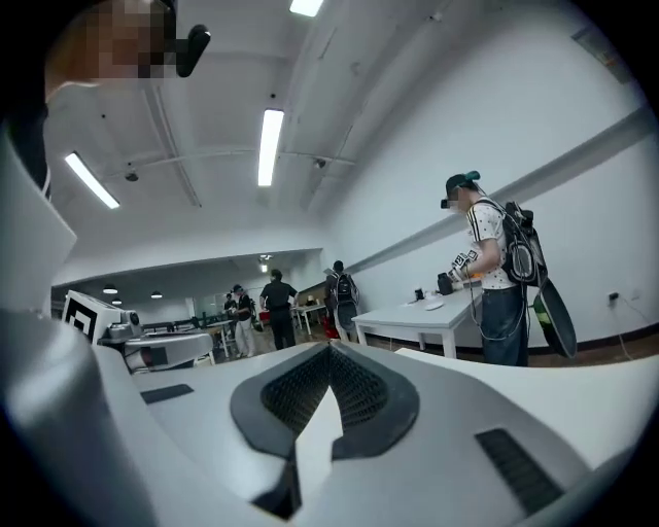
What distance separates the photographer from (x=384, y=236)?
7.022 ft

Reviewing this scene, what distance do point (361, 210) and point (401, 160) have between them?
3.262 ft

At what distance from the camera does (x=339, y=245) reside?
3241mm

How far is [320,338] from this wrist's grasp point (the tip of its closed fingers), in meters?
3.673

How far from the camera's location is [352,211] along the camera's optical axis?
2680mm

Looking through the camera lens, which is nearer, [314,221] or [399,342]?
[399,342]

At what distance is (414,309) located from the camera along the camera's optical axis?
1163 mm

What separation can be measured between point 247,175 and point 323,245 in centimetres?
213.7

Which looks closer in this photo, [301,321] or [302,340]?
[302,340]

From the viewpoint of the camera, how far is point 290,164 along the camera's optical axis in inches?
92.17

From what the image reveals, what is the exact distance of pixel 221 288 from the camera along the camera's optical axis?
530.4 centimetres

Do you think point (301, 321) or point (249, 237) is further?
point (301, 321)

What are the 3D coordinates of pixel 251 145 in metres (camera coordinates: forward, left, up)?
(1.898, 1.201, 1.785)

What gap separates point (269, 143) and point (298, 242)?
2.101m

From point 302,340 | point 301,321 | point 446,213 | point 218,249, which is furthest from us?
point 301,321

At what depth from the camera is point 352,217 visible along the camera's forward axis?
270.7 cm

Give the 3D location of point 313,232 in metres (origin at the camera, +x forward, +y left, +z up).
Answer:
(3.559, 0.396, 0.709)

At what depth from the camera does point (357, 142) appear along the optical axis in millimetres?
1988

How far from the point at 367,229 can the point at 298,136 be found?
1.766 m

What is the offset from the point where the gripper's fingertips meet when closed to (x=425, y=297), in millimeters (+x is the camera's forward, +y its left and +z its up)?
(1293, -958, -301)

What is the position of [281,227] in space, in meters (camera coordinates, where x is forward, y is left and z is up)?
(3.258, 1.064, 0.753)

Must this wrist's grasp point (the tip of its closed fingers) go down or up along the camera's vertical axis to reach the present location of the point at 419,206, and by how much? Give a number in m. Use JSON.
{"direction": "up", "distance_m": 0.693}

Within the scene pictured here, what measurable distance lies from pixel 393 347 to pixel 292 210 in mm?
3369

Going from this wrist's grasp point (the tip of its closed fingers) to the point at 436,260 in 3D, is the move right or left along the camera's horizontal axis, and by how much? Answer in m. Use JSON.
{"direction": "right", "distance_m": 1.205}

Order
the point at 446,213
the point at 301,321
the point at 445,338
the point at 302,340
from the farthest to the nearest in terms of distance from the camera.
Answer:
the point at 301,321
the point at 302,340
the point at 446,213
the point at 445,338

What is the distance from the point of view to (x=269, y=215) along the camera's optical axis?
10.484ft

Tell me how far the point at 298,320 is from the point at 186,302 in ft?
14.889
